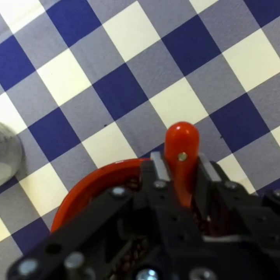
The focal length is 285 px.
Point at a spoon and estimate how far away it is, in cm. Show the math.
Position in the image: (182, 142)
Endpoints: (166, 163), (196, 165)
Apparent size = √((196 - 166)² + (165 - 163)²) = 30 px
Real size ≈ 1.6 cm
Depth = focal length · real size / apparent size = 285 · 1.6 / 30 = 15.2 cm
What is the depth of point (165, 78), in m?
0.276
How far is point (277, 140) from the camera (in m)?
0.270
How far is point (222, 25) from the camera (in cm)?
26.7
